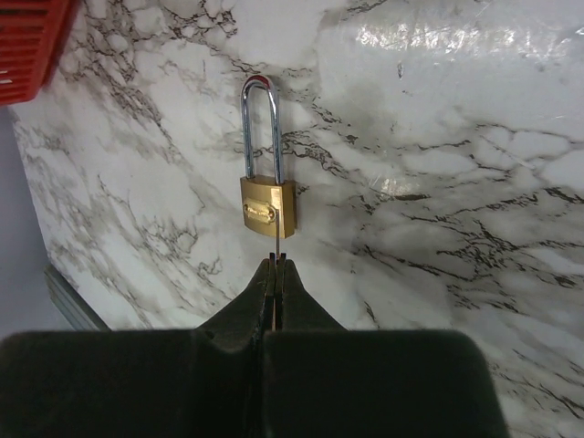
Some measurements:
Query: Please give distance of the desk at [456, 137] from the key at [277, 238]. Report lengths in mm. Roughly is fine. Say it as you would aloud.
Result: Ninety millimetres.
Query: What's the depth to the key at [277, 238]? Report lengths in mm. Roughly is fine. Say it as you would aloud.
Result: One hundred seventy-three millimetres.
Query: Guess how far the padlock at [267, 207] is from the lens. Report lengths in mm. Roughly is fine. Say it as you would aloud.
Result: One hundred seventy-one millimetres.
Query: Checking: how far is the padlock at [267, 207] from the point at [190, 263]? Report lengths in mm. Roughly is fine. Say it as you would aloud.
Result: One hundred fifteen millimetres.
